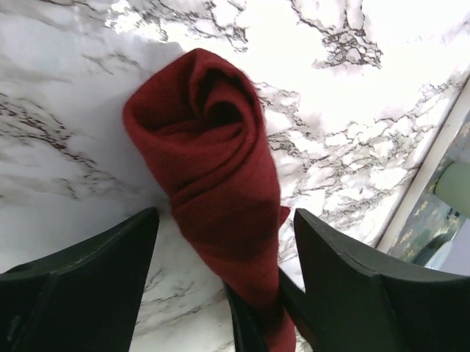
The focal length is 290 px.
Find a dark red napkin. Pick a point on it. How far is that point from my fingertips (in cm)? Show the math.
Where the fingertips would meet: at (224, 215), depth ≈ 14.9 cm
Dark red napkin: at (194, 122), depth ≈ 12.9 cm
Forward = object depth - fingertip depth = 12.9 - 14.9 = -2.0 cm
Right of the fingertips ≈ -1.3 cm
Down from the fingertips ≈ -4.4 cm
Distance = √(forward² + right² + down²) = √((-2.0)² + (-1.3)² + (-4.4)²) = 5.0 cm
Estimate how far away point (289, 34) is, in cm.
15.1
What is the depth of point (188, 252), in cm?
18.2
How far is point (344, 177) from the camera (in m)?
0.249
